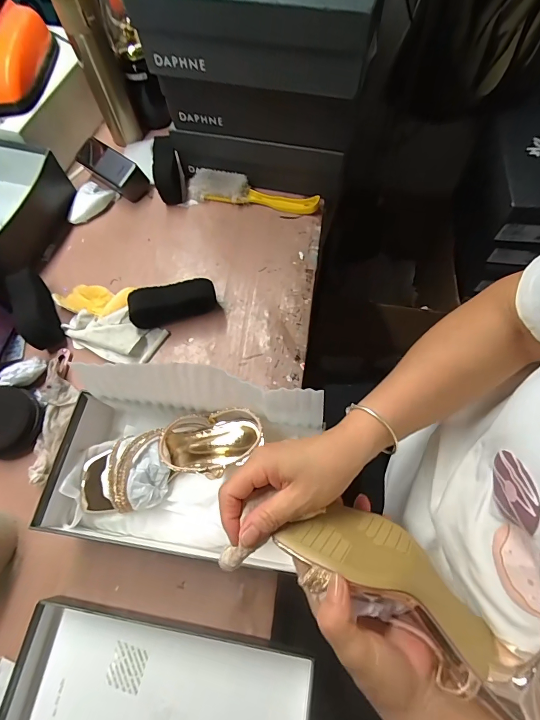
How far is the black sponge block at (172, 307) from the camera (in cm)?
57.4
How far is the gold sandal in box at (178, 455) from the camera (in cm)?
43.0
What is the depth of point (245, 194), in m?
0.65
